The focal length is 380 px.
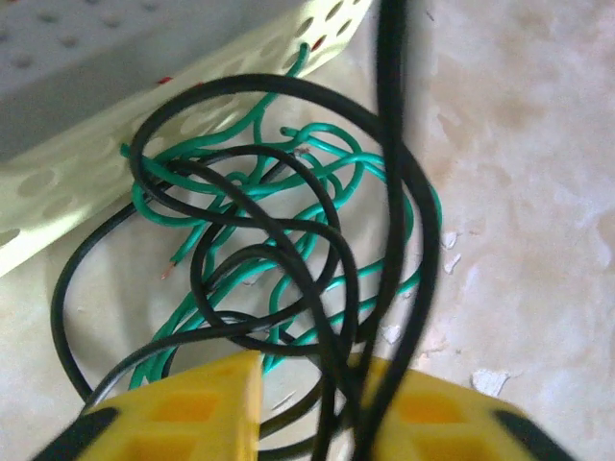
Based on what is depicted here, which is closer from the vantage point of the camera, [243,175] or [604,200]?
[243,175]

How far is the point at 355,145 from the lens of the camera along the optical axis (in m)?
0.142

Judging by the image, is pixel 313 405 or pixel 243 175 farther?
pixel 243 175

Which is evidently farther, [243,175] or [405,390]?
[243,175]

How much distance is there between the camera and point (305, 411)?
4.52 inches

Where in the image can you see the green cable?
[322,130]

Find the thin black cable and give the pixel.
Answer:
(389, 96)

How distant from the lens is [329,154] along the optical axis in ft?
0.502

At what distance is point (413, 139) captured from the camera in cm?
16.7

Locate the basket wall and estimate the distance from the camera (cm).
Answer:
(58, 202), 9.8 cm

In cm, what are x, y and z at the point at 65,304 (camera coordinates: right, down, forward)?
(-7.2, 2.2, 11.4)

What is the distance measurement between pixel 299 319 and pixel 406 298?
1.70 inches

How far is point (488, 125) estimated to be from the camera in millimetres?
180

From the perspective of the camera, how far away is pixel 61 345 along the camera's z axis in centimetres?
11.0

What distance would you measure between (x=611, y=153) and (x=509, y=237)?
90 mm

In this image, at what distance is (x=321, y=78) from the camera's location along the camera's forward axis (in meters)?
0.164

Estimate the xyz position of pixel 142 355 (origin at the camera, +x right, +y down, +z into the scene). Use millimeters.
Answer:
(-42, 32, 98)

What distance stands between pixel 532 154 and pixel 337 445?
159 millimetres

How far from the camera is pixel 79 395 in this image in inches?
4.27

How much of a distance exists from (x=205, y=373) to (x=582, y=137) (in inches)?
8.55
